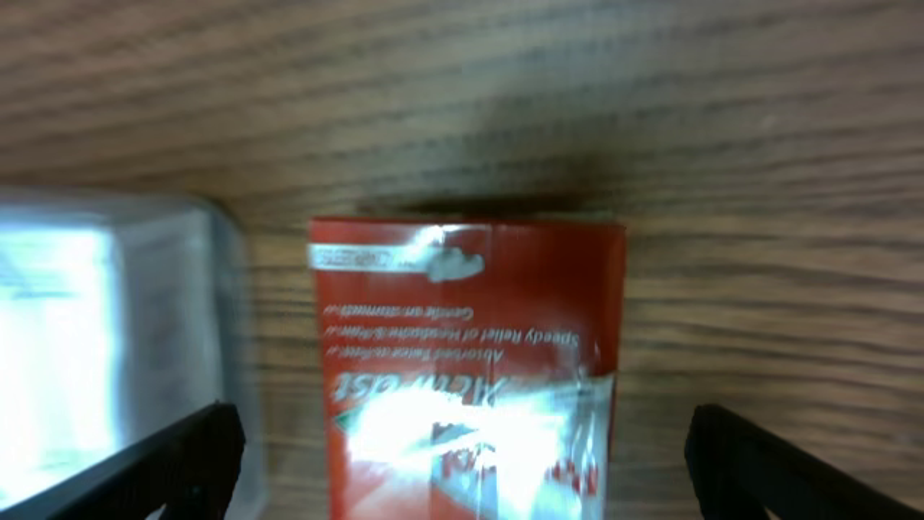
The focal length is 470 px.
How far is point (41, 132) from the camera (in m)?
0.142
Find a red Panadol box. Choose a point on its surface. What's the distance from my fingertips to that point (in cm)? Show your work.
Where the fingertips would meet: pixel (456, 430), depth ≈ 9.5 cm
Red Panadol box: pixel (469, 305), depth ≈ 9.0 cm
Ahead = object depth − fingertip depth = 9.0 − 9.5 = -0.5 cm
Right of the fingertips ≈ 0.3 cm
Down from the fingertips ≈ -2.6 cm
Straight-line distance = √(ahead² + right² + down²) = √((-0.5)² + 0.3² + (-2.6)²) = 2.7 cm
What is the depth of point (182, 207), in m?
0.135
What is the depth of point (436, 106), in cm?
12.3
